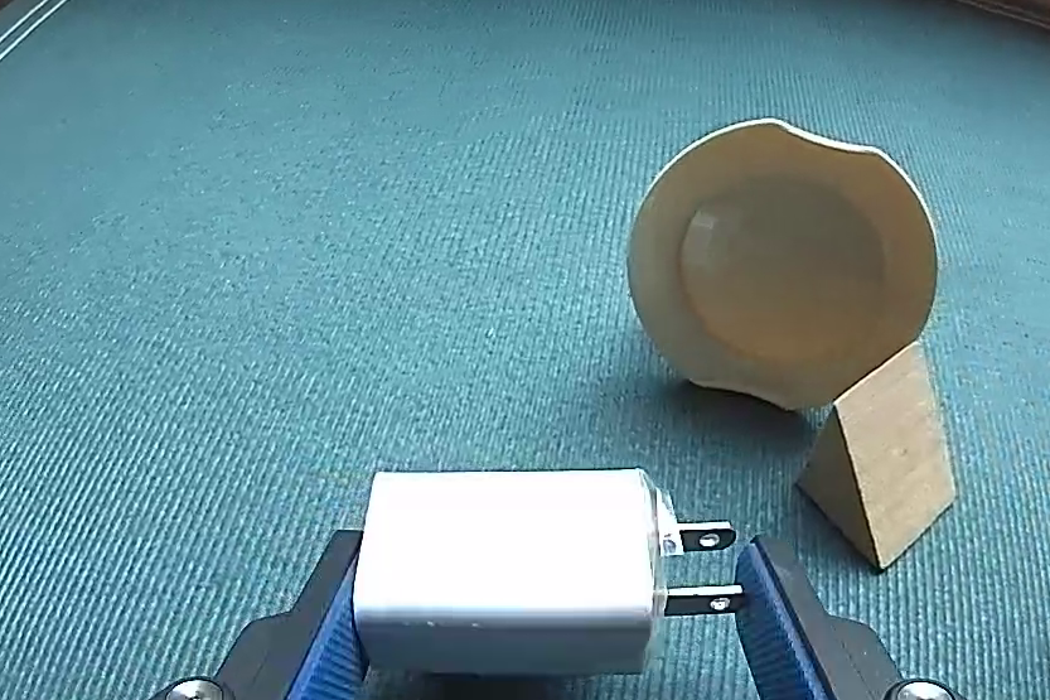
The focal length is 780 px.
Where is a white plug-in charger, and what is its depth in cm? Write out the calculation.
Location: (479, 569)
Opposite edges: (355, 575), (663, 572)
Size in pixels = √((663 - 355)² + (575 - 572)²) = 308 px
Actual size ≈ 4.3 cm
Distance from the camera = focal length · actual size / size in pixels = 780 · 4.3 / 308 = 10.9 cm
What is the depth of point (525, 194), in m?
0.217
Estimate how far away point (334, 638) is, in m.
0.094
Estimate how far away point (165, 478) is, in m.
0.151
